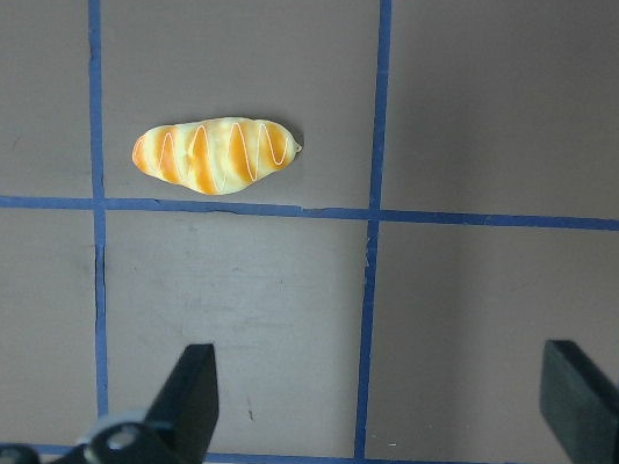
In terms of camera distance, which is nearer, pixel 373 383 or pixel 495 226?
pixel 495 226

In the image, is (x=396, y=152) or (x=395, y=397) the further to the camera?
(x=395, y=397)

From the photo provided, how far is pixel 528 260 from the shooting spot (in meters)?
0.47

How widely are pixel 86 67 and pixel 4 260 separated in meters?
0.19

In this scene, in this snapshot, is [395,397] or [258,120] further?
[395,397]

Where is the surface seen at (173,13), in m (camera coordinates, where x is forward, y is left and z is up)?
(0.449, 0.111, 0.179)

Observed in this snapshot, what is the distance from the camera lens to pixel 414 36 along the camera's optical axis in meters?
0.44

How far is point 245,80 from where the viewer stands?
0.46 meters

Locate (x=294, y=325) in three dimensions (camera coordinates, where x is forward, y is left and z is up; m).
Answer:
(0.493, 0.013, -0.084)

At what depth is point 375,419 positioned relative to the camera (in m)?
0.51

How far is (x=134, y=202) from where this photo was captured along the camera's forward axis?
480mm

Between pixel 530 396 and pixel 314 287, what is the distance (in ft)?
0.74

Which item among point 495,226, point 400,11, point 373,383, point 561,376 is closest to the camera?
point 561,376

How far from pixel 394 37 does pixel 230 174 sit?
6.90 inches

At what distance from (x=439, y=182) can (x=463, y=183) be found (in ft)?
0.07

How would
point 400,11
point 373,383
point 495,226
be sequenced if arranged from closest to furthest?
point 400,11, point 495,226, point 373,383

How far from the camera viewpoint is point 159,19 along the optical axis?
17.73 inches

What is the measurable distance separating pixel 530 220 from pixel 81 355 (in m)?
0.42

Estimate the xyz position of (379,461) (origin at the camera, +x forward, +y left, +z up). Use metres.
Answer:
(0.513, -0.066, -0.217)

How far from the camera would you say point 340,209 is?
0.47 metres

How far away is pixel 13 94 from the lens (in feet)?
1.53

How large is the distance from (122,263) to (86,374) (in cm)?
11.2

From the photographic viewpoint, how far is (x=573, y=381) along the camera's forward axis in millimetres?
122
